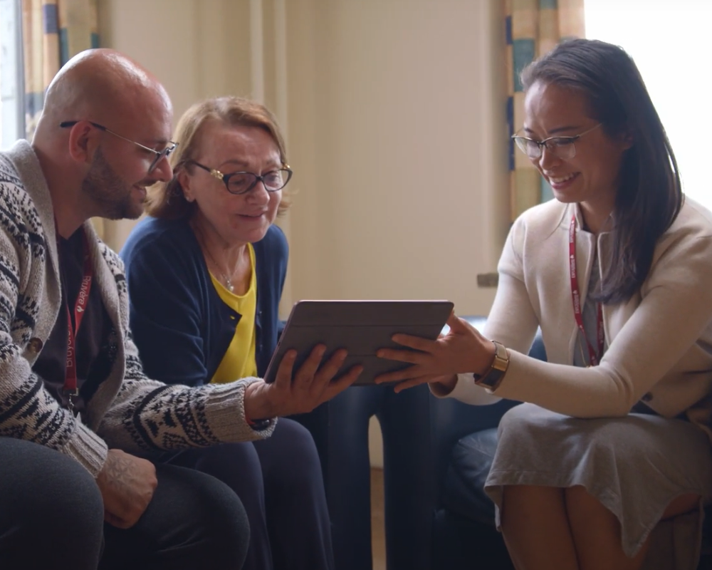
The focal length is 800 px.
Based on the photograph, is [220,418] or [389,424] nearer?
[220,418]

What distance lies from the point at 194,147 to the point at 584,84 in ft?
2.93

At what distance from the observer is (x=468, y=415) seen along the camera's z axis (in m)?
2.11

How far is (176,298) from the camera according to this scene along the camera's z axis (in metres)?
1.70

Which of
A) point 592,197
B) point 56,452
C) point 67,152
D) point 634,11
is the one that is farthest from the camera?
point 634,11

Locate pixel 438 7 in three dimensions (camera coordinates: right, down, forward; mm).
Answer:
(338, -1140, 3305)

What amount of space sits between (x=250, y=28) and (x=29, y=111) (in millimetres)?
1075

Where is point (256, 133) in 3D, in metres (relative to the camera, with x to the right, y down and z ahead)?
(-0.23, -0.36, 1.89)

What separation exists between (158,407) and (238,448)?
0.17 meters

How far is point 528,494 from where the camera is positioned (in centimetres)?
157

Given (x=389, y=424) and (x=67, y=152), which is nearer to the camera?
(x=67, y=152)

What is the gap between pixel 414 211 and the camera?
342 centimetres

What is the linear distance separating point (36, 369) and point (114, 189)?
355mm

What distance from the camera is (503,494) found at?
5.31 feet

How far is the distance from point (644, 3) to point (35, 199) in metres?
2.50

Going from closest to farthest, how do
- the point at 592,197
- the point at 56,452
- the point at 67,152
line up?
the point at 56,452 → the point at 67,152 → the point at 592,197

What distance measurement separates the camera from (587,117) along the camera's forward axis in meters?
1.71

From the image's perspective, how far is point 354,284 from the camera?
357 cm

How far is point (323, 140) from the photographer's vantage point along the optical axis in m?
3.60

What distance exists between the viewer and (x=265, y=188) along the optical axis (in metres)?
1.88

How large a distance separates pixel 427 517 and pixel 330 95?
2.17 m

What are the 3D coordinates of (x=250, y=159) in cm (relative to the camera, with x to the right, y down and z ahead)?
(-24, -29, 186)
